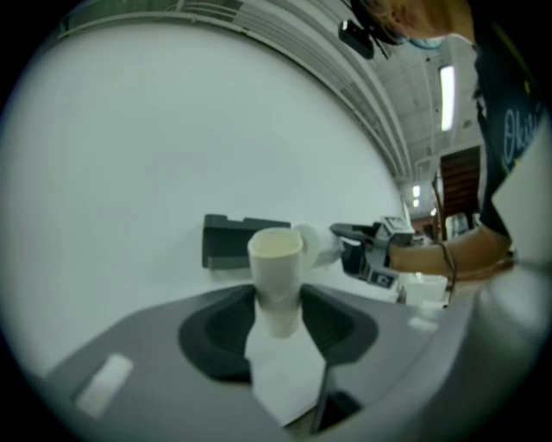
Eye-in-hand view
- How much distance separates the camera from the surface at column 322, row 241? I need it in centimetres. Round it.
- 26 centimetres
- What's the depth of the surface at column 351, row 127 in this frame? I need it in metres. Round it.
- 1.04 metres
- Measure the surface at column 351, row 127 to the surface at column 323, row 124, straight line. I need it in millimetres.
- 690 millimetres
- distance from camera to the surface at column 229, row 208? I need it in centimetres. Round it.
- 29 centimetres
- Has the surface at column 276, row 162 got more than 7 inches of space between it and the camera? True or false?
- true
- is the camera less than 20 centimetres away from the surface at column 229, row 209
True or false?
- false
